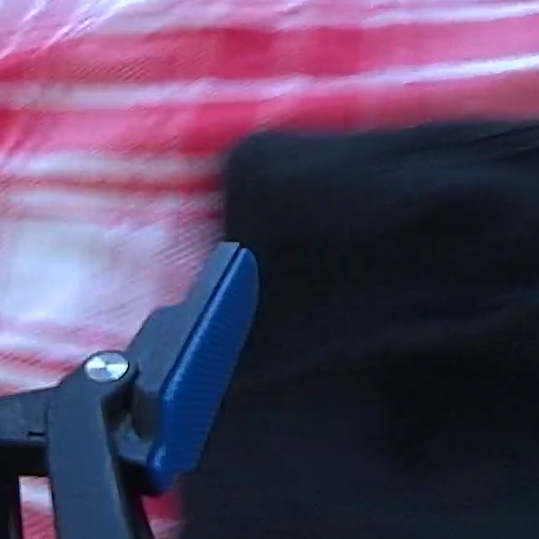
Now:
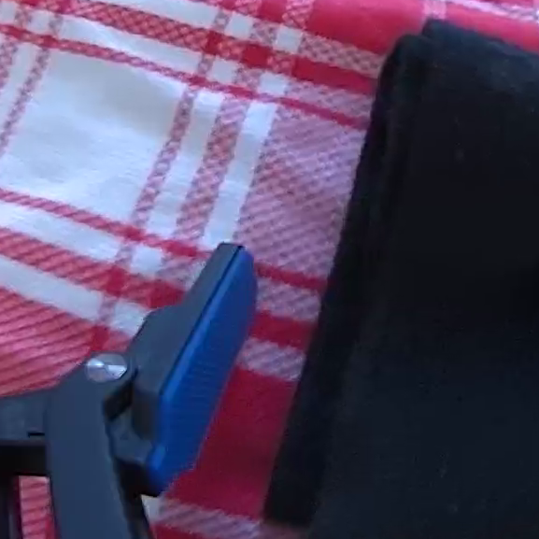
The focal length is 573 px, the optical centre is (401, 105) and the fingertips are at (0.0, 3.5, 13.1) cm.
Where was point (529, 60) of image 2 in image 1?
[331, 139]
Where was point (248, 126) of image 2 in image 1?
[154, 239]
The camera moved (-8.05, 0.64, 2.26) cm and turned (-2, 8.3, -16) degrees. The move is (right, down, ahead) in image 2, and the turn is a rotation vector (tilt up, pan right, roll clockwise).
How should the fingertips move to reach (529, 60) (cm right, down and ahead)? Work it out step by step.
In image 1: (331, 139)
Lens distortion: small
Without the rotation = (331, 139) rotated by (2, -8.3, 16) degrees = (242, 87)
Disparity in x = 242 - 529 = -287 px
Pixels from centre = 242 - 401 = -159 px
Depth = (focal length * move right - pixels from centre * move ahead) / disparity = (573 * (-8.05) - (-159) * 2.26) / (-287) = (-4612.65 - (-359.34)) / (-287) = -4253.31 / (-287) = 14.8 cm
Right of the camera = (x - centre x) * depth / focal length = (529 - 401) * 14.8 / 573 = 3.3 cm
Down from the camera = (y - centre y) * depth / focal length = (60 - 105) * 14.8 / 573 = -1.2 cm
Offset = (right, down, depth) - fingertips = (3.3, -1.2, 14.8) - (0.0, 3.5, 13.1) = (3.3, -4.7, 1.7) cm
Between the fingers? no
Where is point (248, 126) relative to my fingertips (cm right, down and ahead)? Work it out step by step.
In image 1: (154, 239)
Lens distortion: too large to triangulate
Estimated depth: about 14.2 cm
Right of the camera = (x - centre x) * depth / focal length = (248 - 401) * 14.2 / 573 = -3.8 cm
Down from the camera = (y - centre y) * depth / focal length = (126 - 105) * 14.2 / 573 = 0.5 cm
Offset = (right, down, depth) - fingertips = (-3.8, 0.5, 14.2) - (0.0, 3.5, 13.1) = (-3.8, -3.0, 1.1) cm
Between the fingers? no
